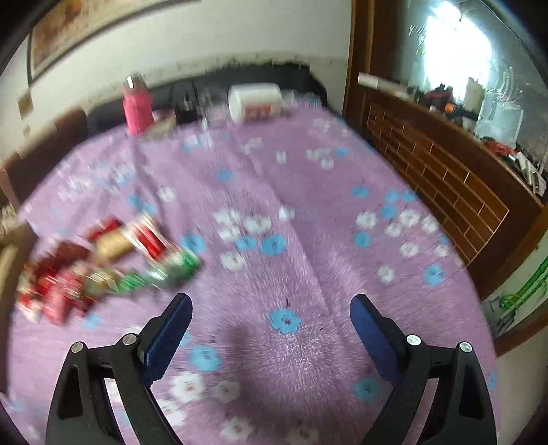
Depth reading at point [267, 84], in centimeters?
115.3 centimetres.
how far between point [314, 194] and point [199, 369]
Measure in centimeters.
22.2 centimetres.
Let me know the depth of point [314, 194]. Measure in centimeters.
25.2 centimetres.
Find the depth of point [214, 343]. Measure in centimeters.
13.6 centimetres.
